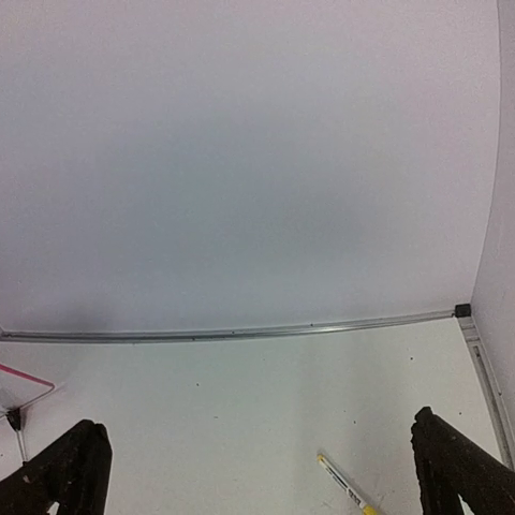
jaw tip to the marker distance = 42.0cm
